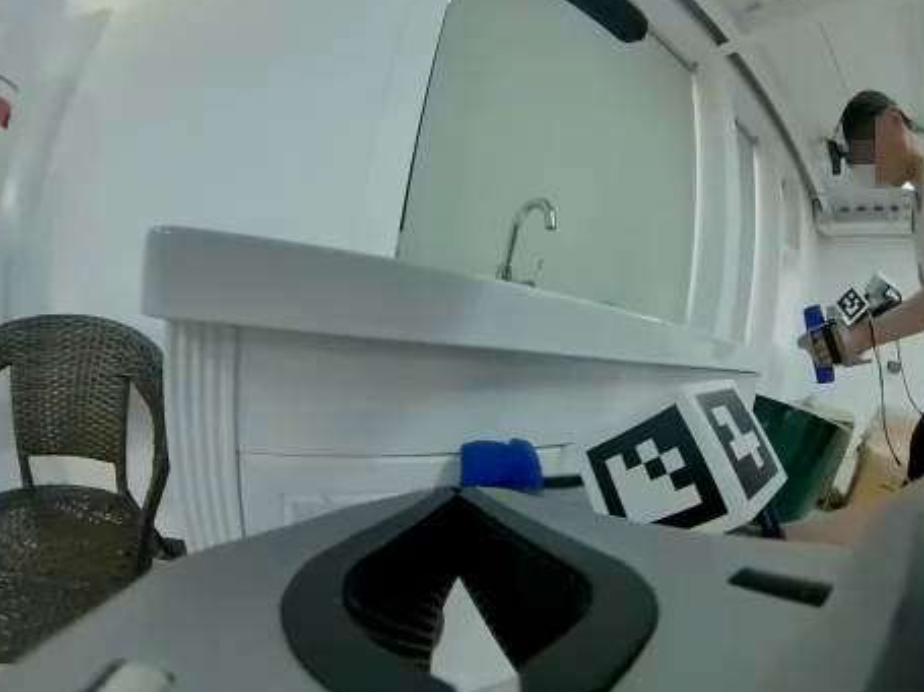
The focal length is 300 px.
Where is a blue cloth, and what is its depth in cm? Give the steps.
Position in the image: (500, 463)
Endpoints: (457, 464), (541, 464)
Apparent size = 541 - 457 = 84 px
Actual size ≈ 6.8 cm
Depth = focal length * actual size / apparent size = 300 * 6.8 / 84 = 24.3 cm
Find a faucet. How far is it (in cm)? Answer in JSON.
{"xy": [512, 240], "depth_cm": 77.2}
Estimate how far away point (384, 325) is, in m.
0.175
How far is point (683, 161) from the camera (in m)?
1.445
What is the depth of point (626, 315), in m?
0.271
